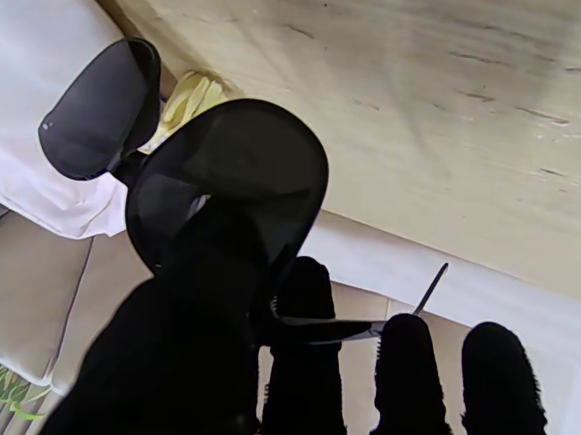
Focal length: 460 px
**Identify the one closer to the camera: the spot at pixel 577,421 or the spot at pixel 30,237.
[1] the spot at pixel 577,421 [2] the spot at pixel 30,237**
[1] the spot at pixel 577,421

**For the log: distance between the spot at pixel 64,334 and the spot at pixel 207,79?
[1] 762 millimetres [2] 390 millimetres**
[2] 390 millimetres

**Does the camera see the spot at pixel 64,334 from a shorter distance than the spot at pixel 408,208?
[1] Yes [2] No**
[2] No

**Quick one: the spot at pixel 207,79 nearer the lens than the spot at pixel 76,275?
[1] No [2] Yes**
[2] Yes

